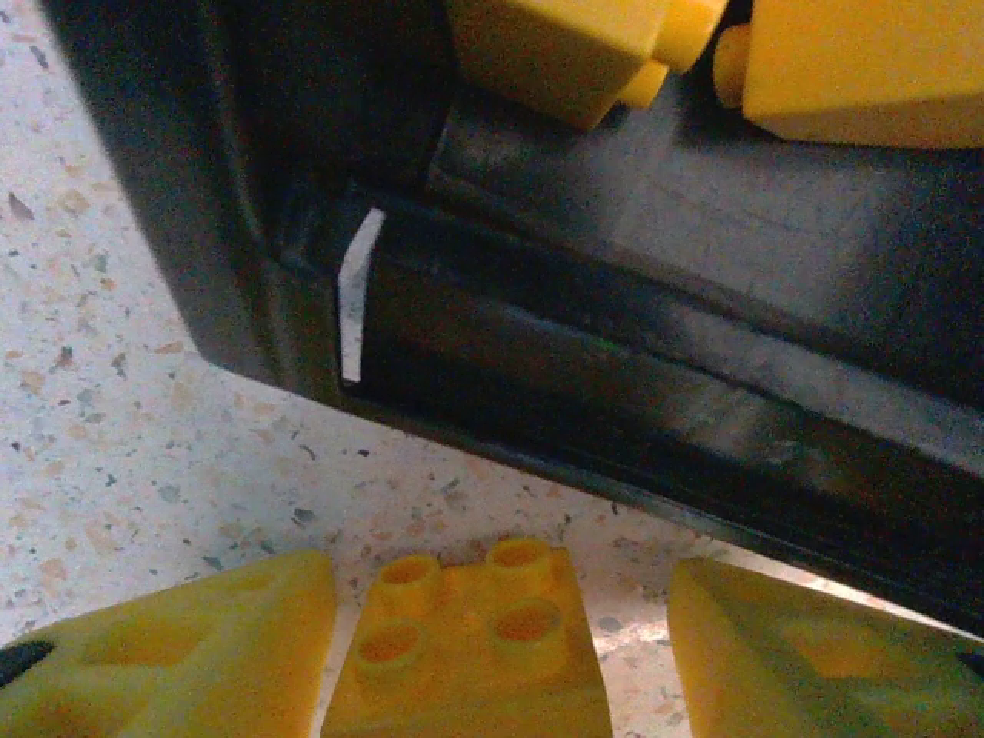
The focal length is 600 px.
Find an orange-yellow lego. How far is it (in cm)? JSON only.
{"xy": [469, 646], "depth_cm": 7.1}
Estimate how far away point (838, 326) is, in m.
0.085
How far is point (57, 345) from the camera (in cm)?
8.8
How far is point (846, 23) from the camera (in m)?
0.059
